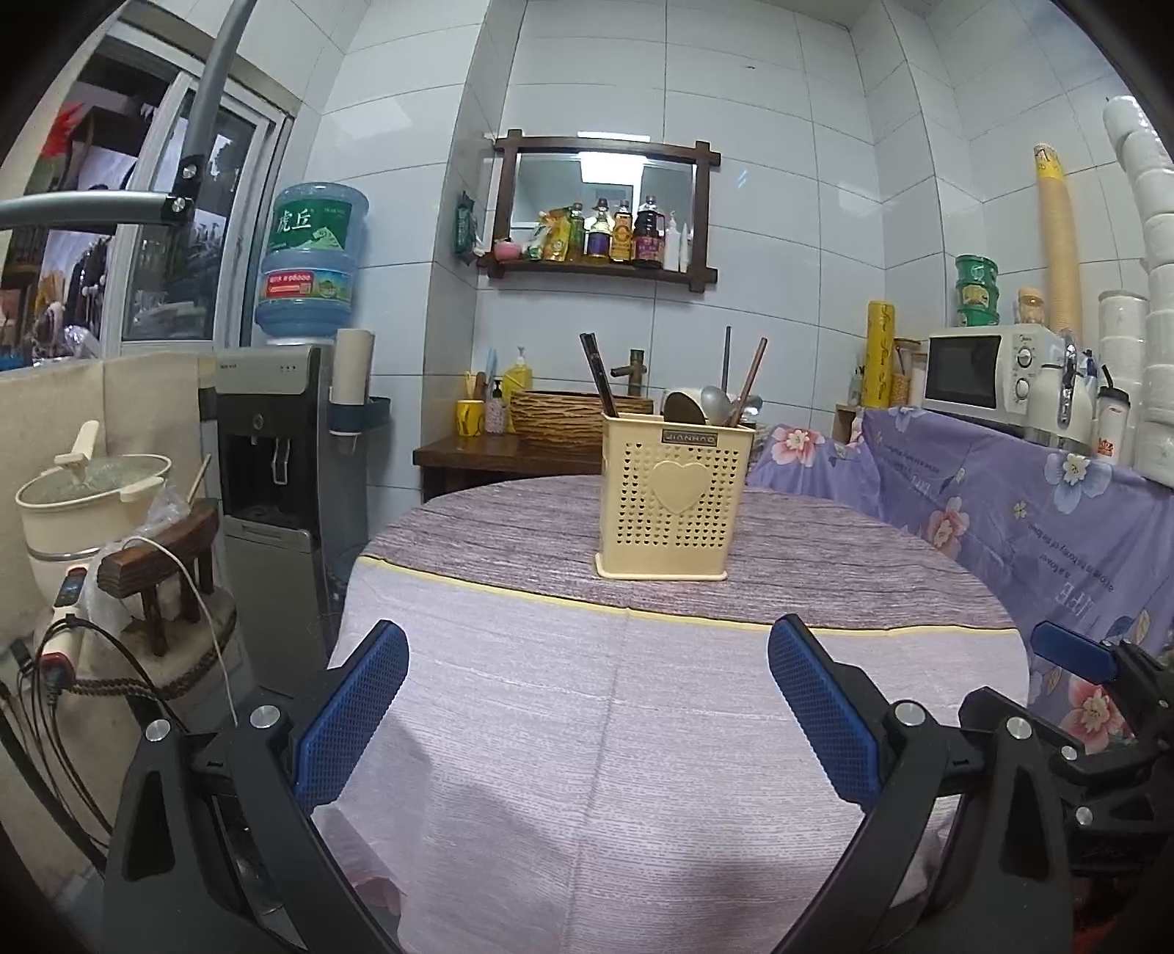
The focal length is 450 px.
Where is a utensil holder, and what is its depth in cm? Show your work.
Pixel: (674, 481)
Opposite edges: (601, 494), (738, 502)
Size in pixels = √((738 − 601)² + (502 − 494)²) = 137 px
Physical size ≈ 13.4 cm
Depth = focal length × physical size ÷ size in pixels = 450 × 13.4 ÷ 137 = 44.0 cm
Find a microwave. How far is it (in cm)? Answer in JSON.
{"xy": [960, 365], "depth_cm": 85.3}
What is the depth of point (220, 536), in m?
0.86
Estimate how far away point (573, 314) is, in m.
1.39
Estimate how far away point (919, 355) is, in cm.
106.0
